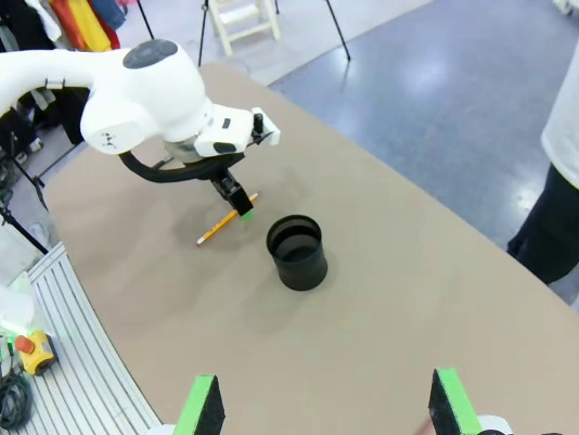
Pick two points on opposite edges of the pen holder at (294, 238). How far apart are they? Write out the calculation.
Actual span ≈ 11.8 cm
Edge pixels: (290, 216), (303, 290)
Span in pixels = √((303 − 290)² + (290 − 216)²) = 75 px
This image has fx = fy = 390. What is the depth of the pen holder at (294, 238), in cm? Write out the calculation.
Distance = focal length × actual span ÷ span in pixels = 390 × 11.8 ÷ 75 = 61.4 cm
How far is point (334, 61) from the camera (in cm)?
244.5
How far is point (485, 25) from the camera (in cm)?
257.9
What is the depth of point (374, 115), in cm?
215.2
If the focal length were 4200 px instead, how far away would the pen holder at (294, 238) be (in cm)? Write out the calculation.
Distance = focal length × actual span ÷ span in pixels = 4200 × 11.8 ÷ 75 = 660.8 cm
